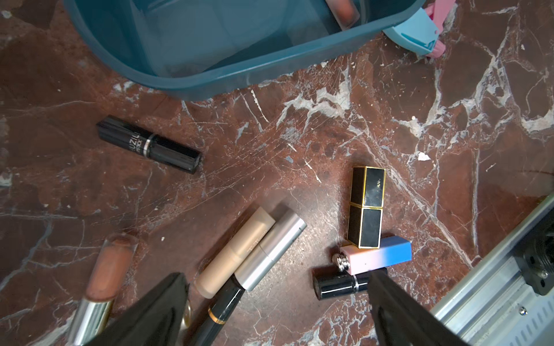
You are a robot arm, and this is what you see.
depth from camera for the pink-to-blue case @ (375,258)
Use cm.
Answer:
19 cm
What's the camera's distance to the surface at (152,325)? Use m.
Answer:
0.07 m
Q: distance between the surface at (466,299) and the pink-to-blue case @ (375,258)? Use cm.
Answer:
16 cm
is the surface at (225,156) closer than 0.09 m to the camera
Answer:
no
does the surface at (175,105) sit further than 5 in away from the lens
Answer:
yes
